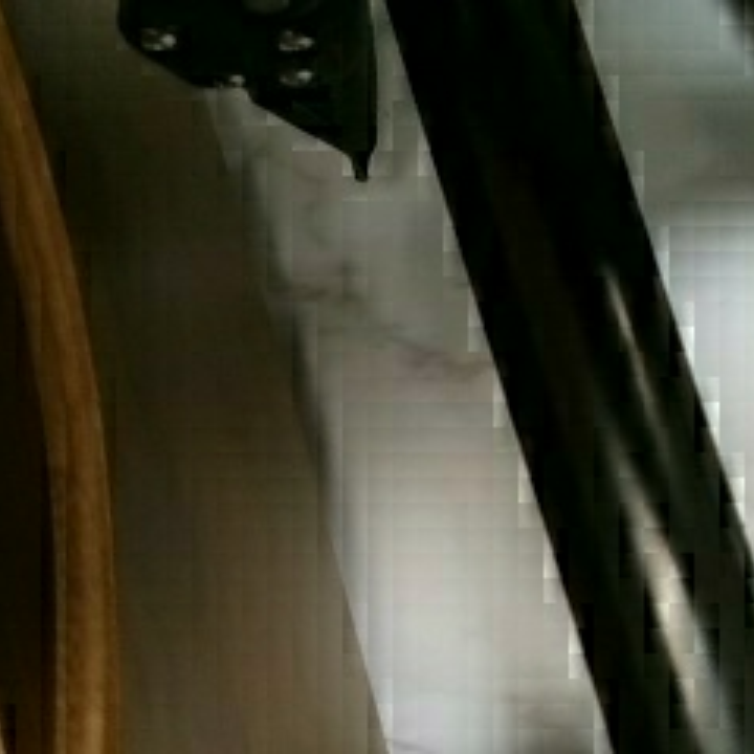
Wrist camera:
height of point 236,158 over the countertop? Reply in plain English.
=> Its height is 0.0 centimetres.
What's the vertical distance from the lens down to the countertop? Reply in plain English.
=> It's 19.2 centimetres up.
